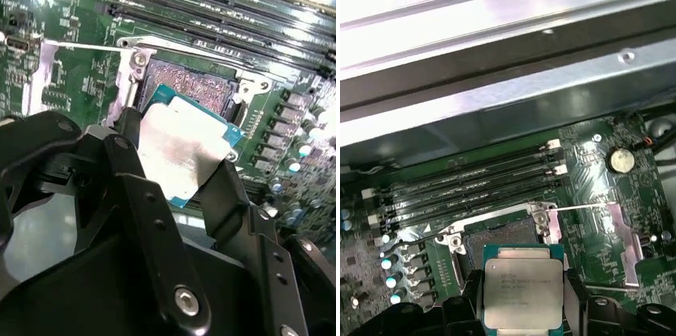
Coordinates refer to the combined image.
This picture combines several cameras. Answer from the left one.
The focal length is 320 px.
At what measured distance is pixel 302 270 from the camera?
0.364 feet

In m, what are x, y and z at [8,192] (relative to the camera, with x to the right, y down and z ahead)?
(-0.045, 0.007, 0.086)

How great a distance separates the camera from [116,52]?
0.198m

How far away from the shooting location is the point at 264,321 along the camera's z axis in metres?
0.072

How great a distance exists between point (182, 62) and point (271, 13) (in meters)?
0.058

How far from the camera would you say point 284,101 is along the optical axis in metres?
0.214

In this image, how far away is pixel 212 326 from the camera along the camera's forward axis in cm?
7.0

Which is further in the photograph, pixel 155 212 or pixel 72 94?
pixel 72 94

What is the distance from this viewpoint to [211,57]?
0.199 m

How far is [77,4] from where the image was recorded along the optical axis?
0.601 feet

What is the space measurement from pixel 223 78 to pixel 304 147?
3.00 inches

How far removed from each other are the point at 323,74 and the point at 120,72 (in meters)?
0.126

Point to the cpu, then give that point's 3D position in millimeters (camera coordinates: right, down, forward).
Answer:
(181,144), at (6, -11, 150)

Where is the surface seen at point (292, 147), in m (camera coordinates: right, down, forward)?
(0.091, -0.015, 0.233)

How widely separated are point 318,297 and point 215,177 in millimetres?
70

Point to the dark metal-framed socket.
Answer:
(195, 80)

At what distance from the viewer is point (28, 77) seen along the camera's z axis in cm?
20.7

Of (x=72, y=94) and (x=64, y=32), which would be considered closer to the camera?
(x=64, y=32)

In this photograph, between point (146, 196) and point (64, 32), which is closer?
point (146, 196)
